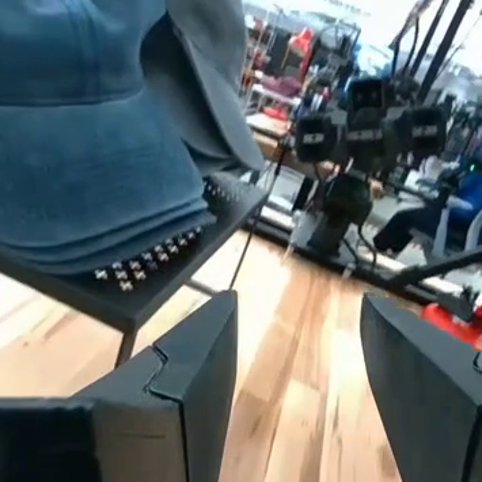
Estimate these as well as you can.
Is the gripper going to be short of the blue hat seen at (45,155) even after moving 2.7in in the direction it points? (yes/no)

Yes.

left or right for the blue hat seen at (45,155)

Left.

